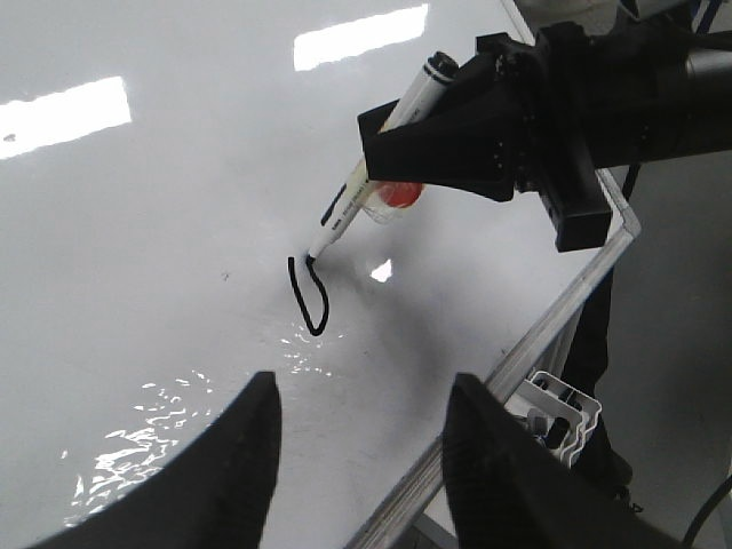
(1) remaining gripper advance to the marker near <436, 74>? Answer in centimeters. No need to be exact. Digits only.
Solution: 17
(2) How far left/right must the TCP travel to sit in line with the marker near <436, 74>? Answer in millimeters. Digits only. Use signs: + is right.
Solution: 34
